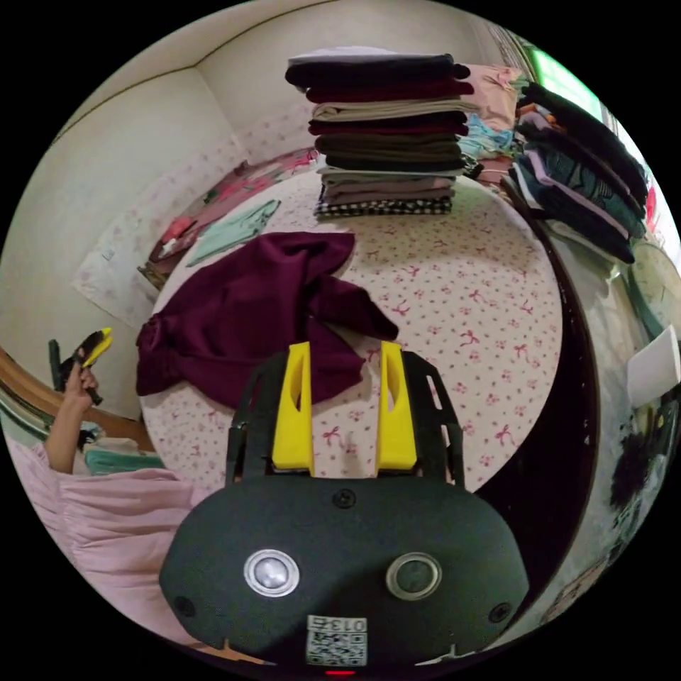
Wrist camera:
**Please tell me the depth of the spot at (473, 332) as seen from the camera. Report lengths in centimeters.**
25.9 cm

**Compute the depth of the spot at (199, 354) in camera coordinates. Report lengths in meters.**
0.347 m

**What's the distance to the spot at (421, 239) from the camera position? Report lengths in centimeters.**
36.4 cm

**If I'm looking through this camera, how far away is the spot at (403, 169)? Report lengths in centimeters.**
33.2 cm

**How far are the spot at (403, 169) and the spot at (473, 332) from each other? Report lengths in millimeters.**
387 mm

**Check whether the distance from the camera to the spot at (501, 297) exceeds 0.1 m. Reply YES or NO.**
YES

